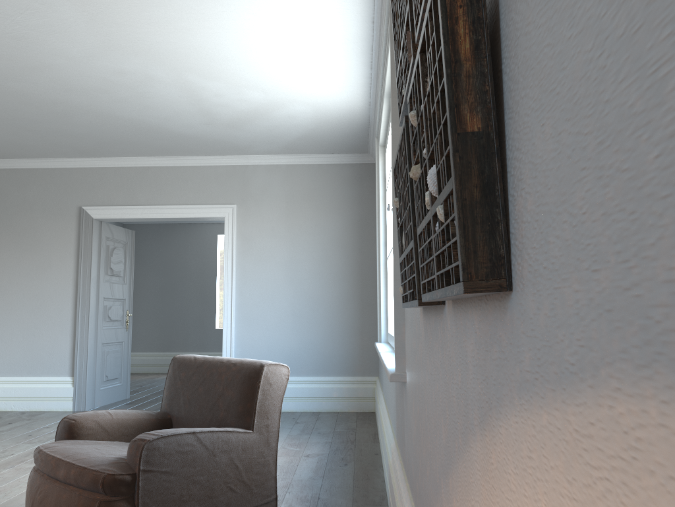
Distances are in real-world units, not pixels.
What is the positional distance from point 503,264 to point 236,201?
19.4 ft

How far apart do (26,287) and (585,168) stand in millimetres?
6973

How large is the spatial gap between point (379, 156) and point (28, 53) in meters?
2.69

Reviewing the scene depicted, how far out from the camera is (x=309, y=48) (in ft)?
12.6

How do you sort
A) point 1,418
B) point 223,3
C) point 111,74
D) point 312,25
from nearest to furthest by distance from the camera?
point 223,3, point 312,25, point 111,74, point 1,418

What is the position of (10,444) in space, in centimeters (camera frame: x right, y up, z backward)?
(-258, -154, -462)

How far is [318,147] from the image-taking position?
610 centimetres

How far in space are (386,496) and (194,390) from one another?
1.25 metres

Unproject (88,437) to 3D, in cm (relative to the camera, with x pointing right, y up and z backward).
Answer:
(-114, -86, -268)

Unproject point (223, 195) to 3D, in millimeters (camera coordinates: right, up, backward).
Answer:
(-1258, 593, -6429)

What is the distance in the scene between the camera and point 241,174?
645cm

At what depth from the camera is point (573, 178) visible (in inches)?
19.0

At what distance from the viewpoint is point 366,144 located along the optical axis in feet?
19.7

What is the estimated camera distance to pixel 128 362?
7.16 m

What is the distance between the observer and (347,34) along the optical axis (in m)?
3.64

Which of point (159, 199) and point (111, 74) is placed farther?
point (159, 199)

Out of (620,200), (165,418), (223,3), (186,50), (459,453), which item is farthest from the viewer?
(186,50)

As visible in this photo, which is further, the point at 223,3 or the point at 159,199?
the point at 159,199

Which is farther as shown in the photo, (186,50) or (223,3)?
(186,50)

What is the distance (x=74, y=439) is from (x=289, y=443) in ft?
7.22

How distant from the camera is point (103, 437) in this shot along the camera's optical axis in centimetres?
273

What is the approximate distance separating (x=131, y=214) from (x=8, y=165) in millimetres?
1523

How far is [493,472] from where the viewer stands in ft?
2.59
